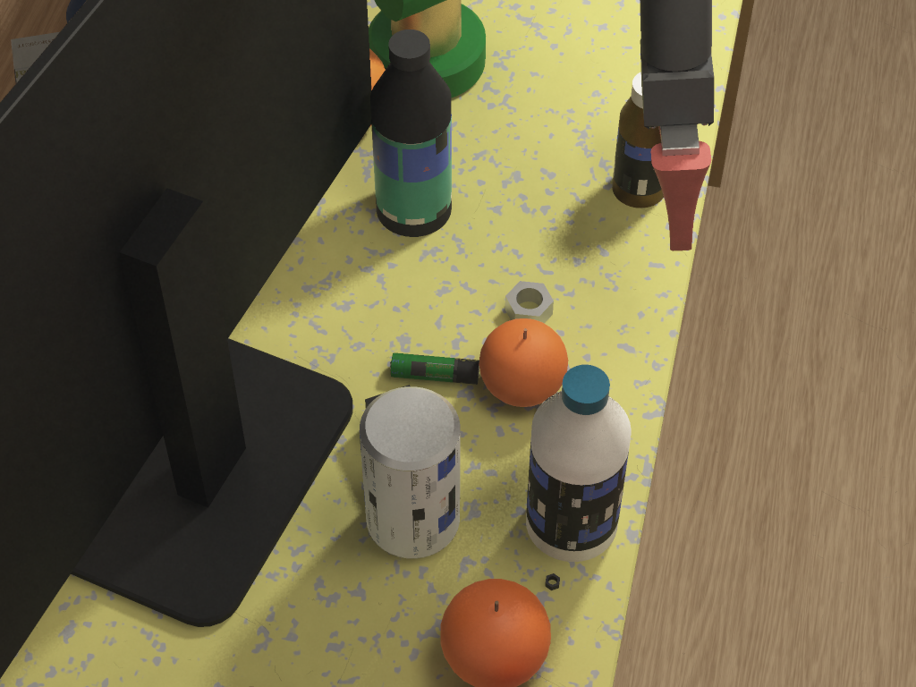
<question>How far into the scene is the can at pixel 411,471, counting from the camera?</question>
<answer>1.13 m</answer>
<question>distance from camera to the nut at pixel 531,295?</question>
<answer>1.36 m</answer>
<question>Guess how far the bottle at pixel 411,139 is from the lens.</question>
<answer>1.31 m</answer>
